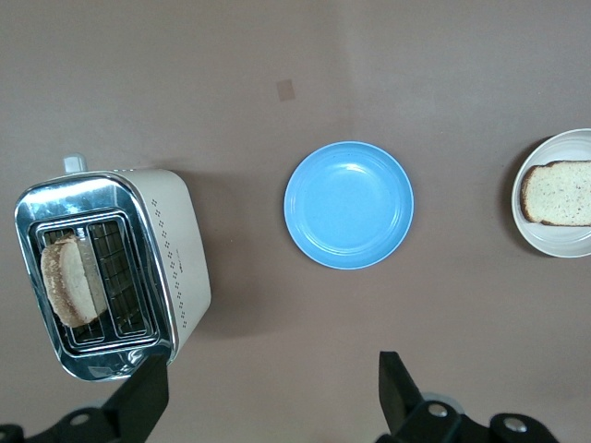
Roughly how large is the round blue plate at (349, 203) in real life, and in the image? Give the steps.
Physical span ≈ 20.0 cm
Edge pixels: (284, 205), (413, 205)
Span in the image = 413 - 284 = 129 px
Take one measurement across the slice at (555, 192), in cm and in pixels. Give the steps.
Physical span ≈ 9.9 cm
Edge pixels: (555, 161), (555, 225)
Span in the image = 225 - 161 = 64 px
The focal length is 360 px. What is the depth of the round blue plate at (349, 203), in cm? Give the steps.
Depth = focal length × physical span / span in the image = 360 × 20.0 / 129 = 55.8 cm
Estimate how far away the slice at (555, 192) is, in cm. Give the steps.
Depth = focal length × physical span / span in the image = 360 × 9.9 / 64 = 55.7 cm
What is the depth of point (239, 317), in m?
0.61
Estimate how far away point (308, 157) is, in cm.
54.3
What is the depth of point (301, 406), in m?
0.64
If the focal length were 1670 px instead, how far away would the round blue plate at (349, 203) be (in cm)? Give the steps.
Depth = focal length × physical span / span in the image = 1670 × 20.0 / 129 = 258.9 cm
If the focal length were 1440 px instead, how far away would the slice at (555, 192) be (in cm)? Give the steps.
Depth = focal length × physical span / span in the image = 1440 × 9.9 / 64 = 222.8 cm
